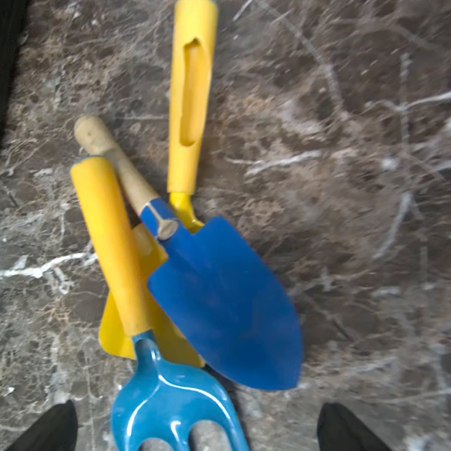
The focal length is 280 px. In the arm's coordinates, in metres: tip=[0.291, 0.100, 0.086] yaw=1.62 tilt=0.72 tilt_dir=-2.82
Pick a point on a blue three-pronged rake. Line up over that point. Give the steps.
Blue three-pronged rake: pixel (170, 400)
Spot straight below the gripper: (221, 380)
Error right in the image ≈ -0.031 m
Error up in the image ≈ -0.012 m
Image right, in the arm's axes = (cos(yaw), sin(yaw)) = (cos(1.62), sin(1.62)) = (-0.049, 0.999)
Image up, in the arm's axes = (-sin(yaw), cos(yaw)) = (-0.999, -0.049)
Move = error right · image right + error up · image up = -0.031 · (-0.049, 0.999) + (-0.012) · (-0.999, -0.049) = (0.014, -0.030) m
Target = tip + move = (0.291, 0.100) + (0.014, -0.030) = (0.305, 0.070) m
Distance to move = √(0.014² + (-0.030)²) = 0.033 m
Lined up before moving (within 0.02 m)? 0.033 ≥ 0.02, so no
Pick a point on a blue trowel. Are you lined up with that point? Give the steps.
Blue trowel: pixel (226, 307)
Spot straight below the gripper: (221, 380)
Error right in the image ≈ 0.003 m
Error up in the image ≈ 0.036 m
Image right, in the arm's axes = (cos(yaw), sin(yaw)) = (cos(1.62), sin(1.62)) = (-0.049, 0.999)
Image up, in the arm's axes = (-sin(yaw), cos(yaw)) = (-0.999, -0.049)
Move = error right · image right + error up · image up = 0.003 · (-0.049, 0.999) + 0.036 · (-0.999, -0.049) = (-0.036, 0.001) m
Target = tip + move = (0.291, 0.100) + (-0.036, 0.001) = (0.255, 0.101) m
Distance to move = √((-0.036)² + 0.001²) = 0.036 m
Lined up (within 0.02 m)? 0.036 ≥ 0.02, so no
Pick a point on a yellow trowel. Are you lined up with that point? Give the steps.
Yellow trowel: pixel (190, 93)
Spot straight below the gripper: (221, 380)
Error right in the image ≈ -0.014 m
Error up in the image ≈ 0.153 m
Image right, in the arm's axes = (cos(yaw), sin(yaw)) = (cos(1.62), sin(1.62)) = (-0.049, 0.999)
Image up, in the arm's axes = (-sin(yaw), cos(yaw)) = (-0.999, -0.049)
Move = error right · image right + error up · image up = -0.014 · (-0.049, 0.999) + 0.153 · (-0.999, -0.049) = (-0.152, -0.021) m
Target = tip + move = (0.291, 0.100) + (-0.152, -0.021) = (0.139, 0.079) m
Distance to move = √((-0.152)² + (-0.021)²) = 0.153 m
Lined up (within 0.02 m)? 0.153 ≥ 0.02, so no
